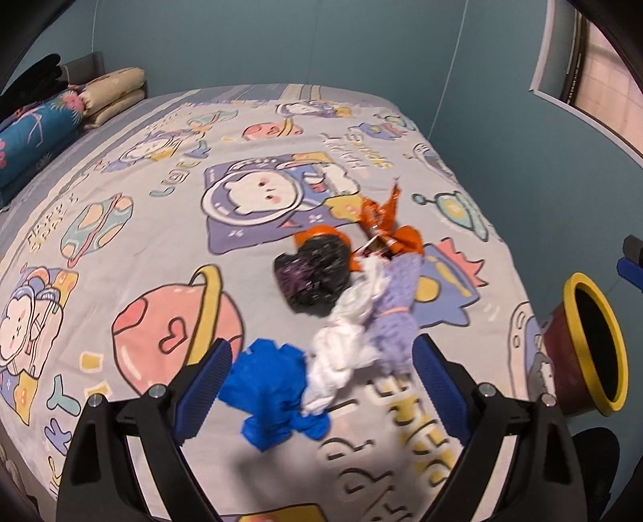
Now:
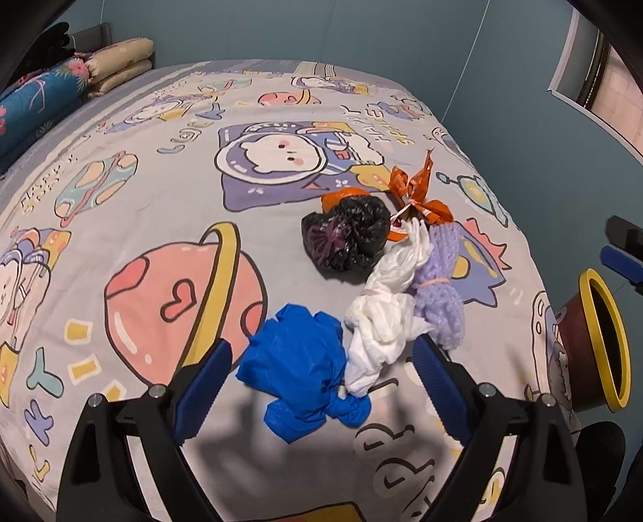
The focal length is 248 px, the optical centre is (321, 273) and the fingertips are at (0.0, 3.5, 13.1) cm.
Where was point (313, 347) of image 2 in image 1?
[275, 375]
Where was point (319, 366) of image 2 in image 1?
[278, 390]
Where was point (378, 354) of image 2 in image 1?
[329, 380]
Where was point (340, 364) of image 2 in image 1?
[298, 388]
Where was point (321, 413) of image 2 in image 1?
[285, 428]
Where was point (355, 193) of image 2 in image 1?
[321, 232]
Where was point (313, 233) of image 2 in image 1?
[280, 275]
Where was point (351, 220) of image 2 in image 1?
[312, 261]
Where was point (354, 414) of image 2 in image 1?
[313, 429]
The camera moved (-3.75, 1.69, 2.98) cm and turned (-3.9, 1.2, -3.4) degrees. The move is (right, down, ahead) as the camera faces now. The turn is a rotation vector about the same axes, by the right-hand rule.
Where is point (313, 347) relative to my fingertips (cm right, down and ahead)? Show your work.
Same point in image 1: (275, 375)
Lens distortion: too large to triangulate
Depth by eye ~ 14.3 cm
Right of the camera = (x - centre x) * depth / focal length = (313 - 321) * 14.3 / 248 = -0.5 cm
Down from the camera = (y - centre y) * depth / focal length = (347 - 273) * 14.3 / 248 = 4.3 cm
Offset = (right, down, depth) - fingertips = (-0.5, 4.3, 14.3) - (0.0, 3.5, 13.1) = (-0.5, 0.8, 1.2) cm
Is that point where the fingertips would close? maybe
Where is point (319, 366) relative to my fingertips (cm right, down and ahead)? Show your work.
Same point in image 1: (278, 390)
Lens distortion: too large to triangulate
Depth by eye ~ 13.6 cm
Right of the camera ~ -0.2 cm
Down from the camera ~ 5.4 cm
Offset = (right, down, depth) - fingertips = (-0.2, 5.4, 13.6) - (0.0, 3.5, 13.1) = (-0.2, 1.9, 0.5) cm
Is that point where the fingertips would close? no
